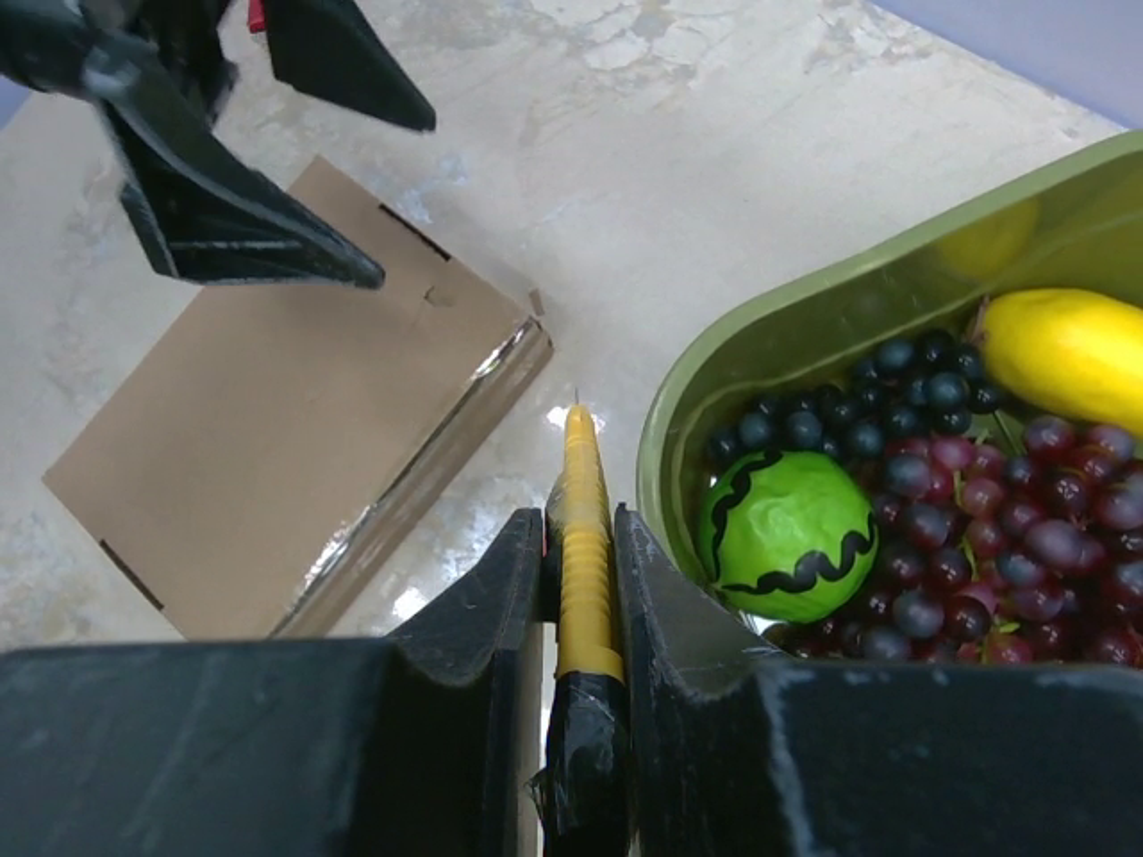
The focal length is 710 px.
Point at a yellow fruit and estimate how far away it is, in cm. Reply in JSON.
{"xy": [1072, 357], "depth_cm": 31.0}
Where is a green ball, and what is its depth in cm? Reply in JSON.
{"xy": [786, 527], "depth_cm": 30.1}
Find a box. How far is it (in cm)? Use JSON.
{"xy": [286, 447], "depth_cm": 39.7}
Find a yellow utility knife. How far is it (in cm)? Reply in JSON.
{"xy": [581, 518], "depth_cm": 13.4}
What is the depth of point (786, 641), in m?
0.34
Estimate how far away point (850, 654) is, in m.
0.32
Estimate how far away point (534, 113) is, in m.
0.48
